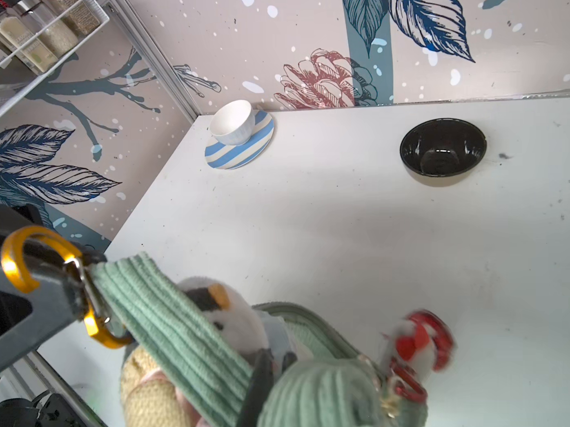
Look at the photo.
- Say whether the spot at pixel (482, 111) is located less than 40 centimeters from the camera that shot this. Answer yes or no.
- no
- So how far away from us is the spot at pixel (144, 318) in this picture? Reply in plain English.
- The spot at pixel (144, 318) sits about 9.1 centimeters away.
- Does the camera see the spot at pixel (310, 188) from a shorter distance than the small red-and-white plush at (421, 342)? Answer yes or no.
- no
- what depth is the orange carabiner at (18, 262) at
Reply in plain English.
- That's 8.2 centimeters.
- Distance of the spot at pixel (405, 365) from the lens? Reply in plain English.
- Somewhere near 22.0 centimeters.
